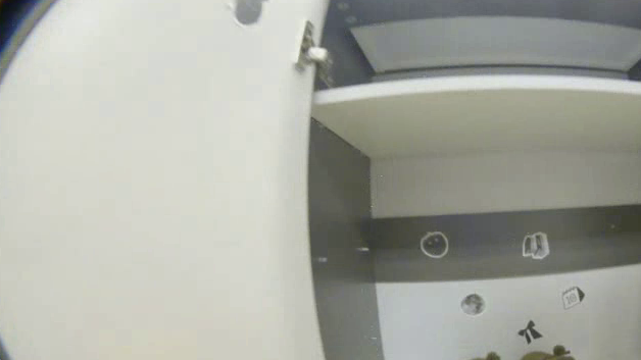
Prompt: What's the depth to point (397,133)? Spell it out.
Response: Forty-three centimetres

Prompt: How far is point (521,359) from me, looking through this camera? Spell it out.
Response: Thirty-nine centimetres

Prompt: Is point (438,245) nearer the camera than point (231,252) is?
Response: No

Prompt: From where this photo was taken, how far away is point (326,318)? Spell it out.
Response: Thirty-four centimetres

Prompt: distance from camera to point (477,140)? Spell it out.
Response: Forty-two centimetres

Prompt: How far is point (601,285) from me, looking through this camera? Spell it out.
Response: Thirty-six centimetres

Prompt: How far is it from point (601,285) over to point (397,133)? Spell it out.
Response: Forty-four centimetres

